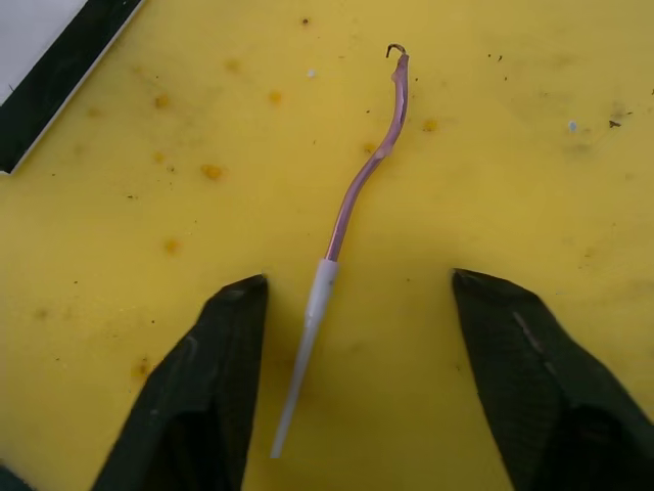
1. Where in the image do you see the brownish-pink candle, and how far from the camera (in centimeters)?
359,183, 10.8 centimeters
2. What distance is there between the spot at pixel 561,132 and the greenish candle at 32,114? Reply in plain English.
I can't see the greenish candle here.
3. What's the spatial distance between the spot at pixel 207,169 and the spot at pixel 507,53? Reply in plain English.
Looks like 9.6 centimeters.
